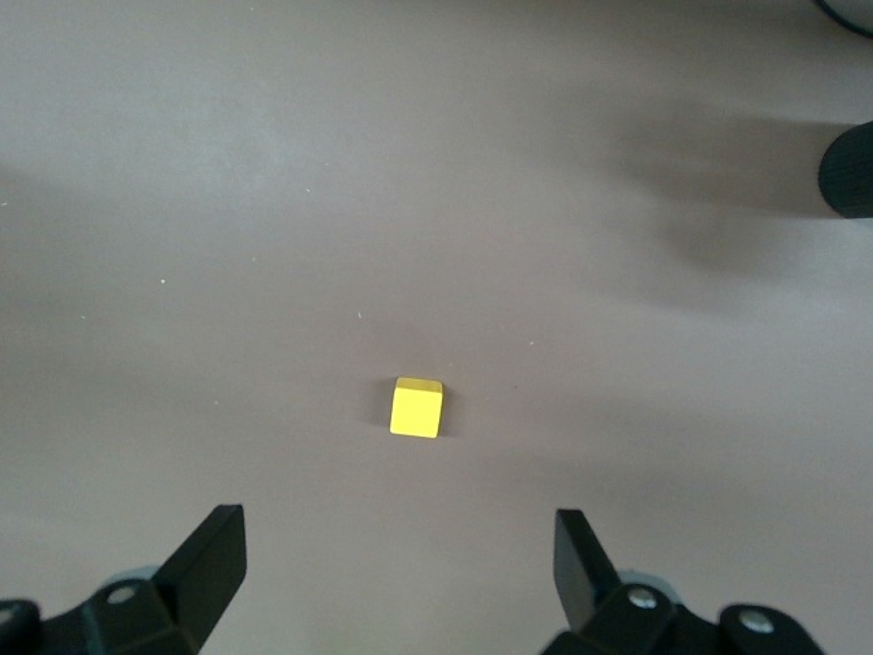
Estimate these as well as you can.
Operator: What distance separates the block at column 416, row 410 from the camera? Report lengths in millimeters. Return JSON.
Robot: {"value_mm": 544}
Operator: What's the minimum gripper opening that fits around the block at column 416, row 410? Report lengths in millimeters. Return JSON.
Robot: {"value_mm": 52}
